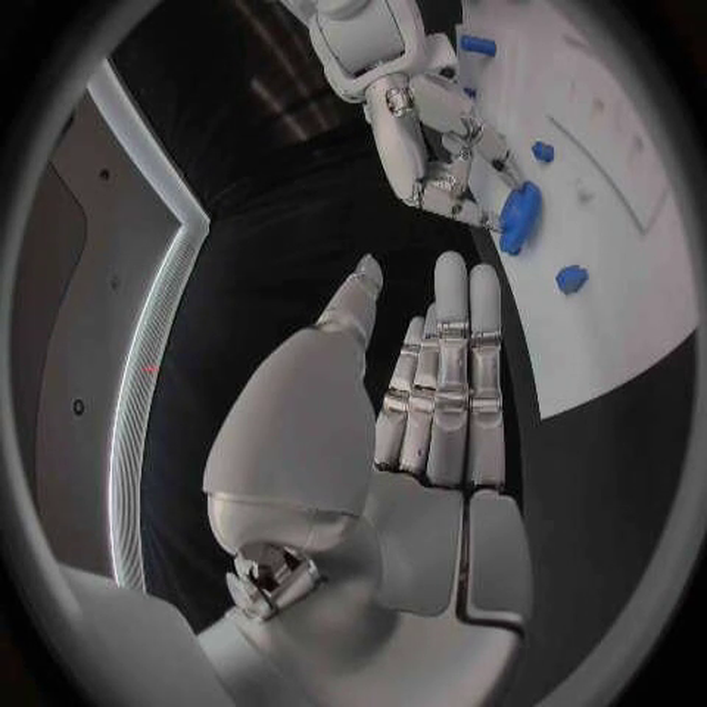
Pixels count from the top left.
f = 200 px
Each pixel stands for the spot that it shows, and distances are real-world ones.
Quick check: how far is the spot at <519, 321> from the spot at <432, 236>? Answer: 56 cm.
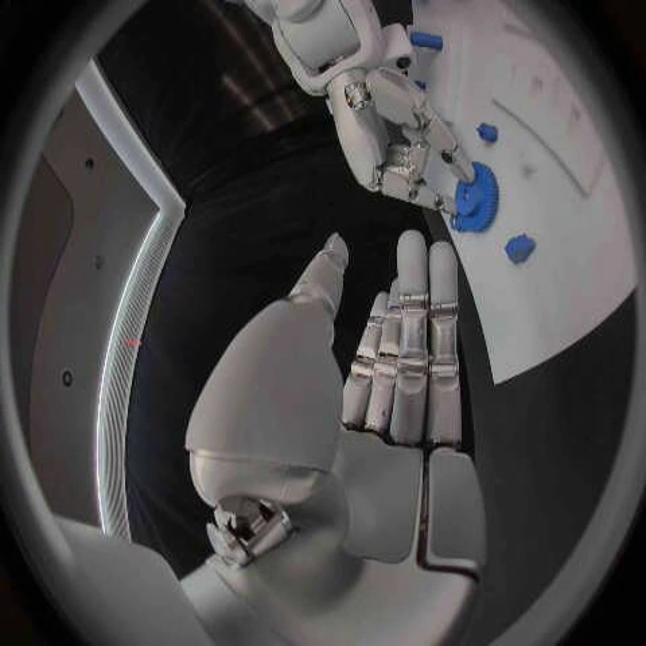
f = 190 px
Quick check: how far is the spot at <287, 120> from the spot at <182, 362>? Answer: 124 cm.
